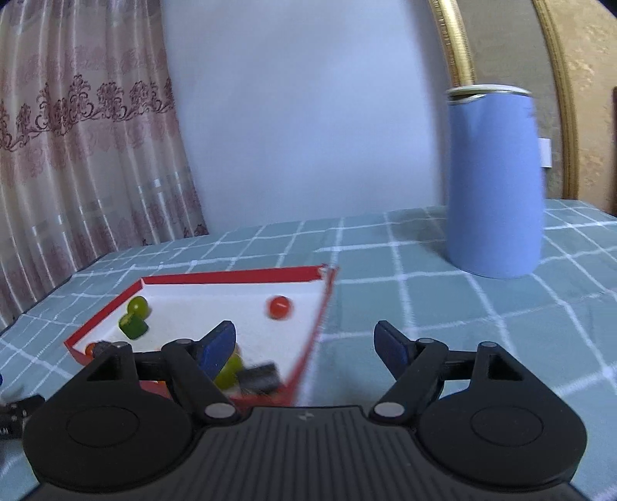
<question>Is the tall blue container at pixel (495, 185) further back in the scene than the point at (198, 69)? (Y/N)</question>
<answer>N</answer>
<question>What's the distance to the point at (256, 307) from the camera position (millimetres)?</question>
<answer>333 millimetres from the camera.</answer>
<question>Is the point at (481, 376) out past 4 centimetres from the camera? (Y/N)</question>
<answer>Y</answer>
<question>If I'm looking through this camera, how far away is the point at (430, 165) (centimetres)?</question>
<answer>About 86.5 centimetres.</answer>
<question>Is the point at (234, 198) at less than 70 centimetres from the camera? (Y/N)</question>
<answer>N</answer>
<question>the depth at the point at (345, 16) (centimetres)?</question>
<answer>Roughly 73.9 centimetres from the viewpoint.</answer>
